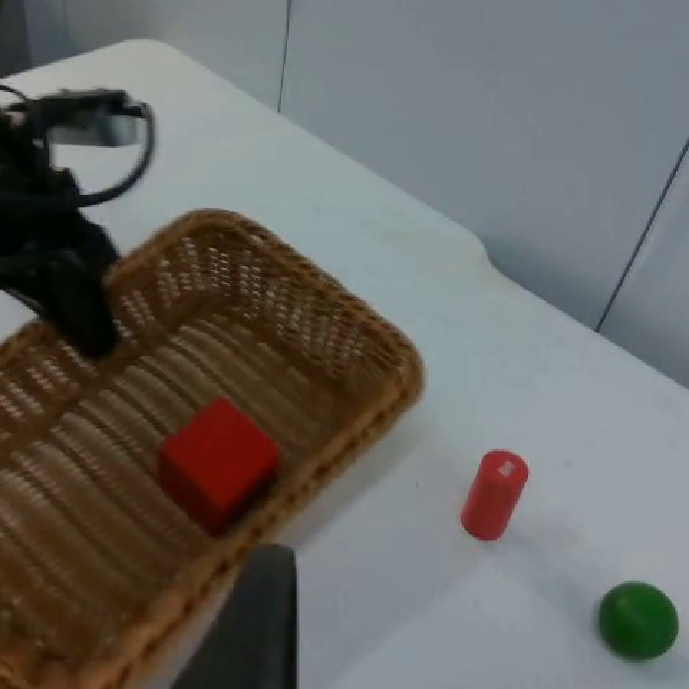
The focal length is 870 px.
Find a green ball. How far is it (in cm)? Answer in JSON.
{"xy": [639, 619], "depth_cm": 50.6}
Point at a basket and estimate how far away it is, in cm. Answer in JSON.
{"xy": [379, 346], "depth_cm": 56.1}
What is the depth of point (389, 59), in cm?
81.4
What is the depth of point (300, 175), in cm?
86.7
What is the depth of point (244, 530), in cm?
45.8
